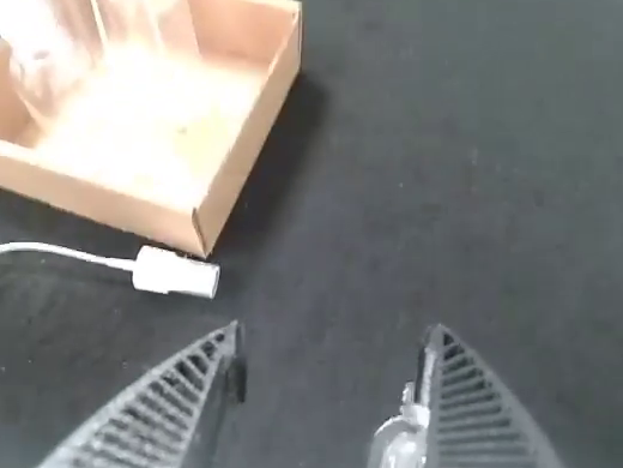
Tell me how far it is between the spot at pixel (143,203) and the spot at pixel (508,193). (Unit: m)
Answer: 0.197
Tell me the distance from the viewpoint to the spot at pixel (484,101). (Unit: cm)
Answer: 33.4
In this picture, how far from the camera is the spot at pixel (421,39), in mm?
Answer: 353
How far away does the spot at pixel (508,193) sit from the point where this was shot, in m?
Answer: 0.310
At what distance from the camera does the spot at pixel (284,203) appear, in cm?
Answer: 30.4
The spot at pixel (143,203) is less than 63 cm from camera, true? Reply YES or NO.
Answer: YES.
